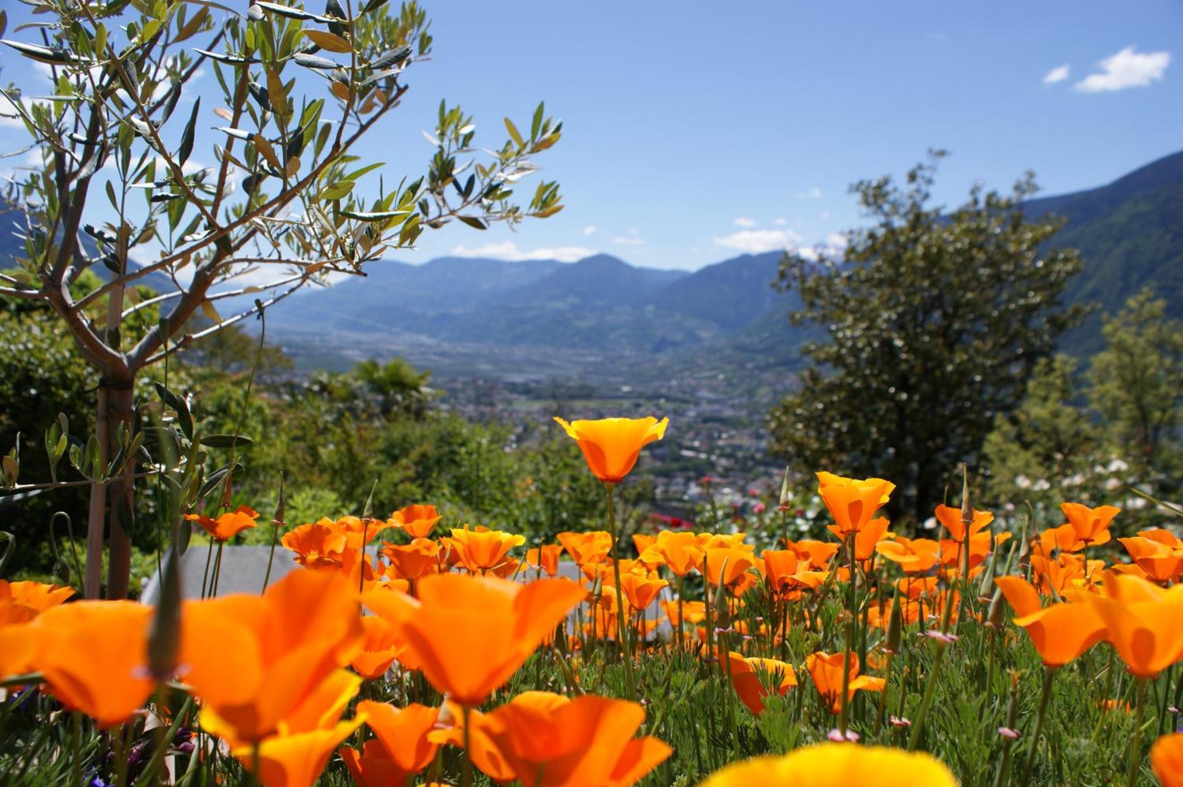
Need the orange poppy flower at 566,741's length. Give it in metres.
roughly 0.066 m

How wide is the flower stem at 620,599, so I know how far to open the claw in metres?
roughly 0.002 m

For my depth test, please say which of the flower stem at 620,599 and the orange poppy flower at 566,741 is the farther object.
the flower stem

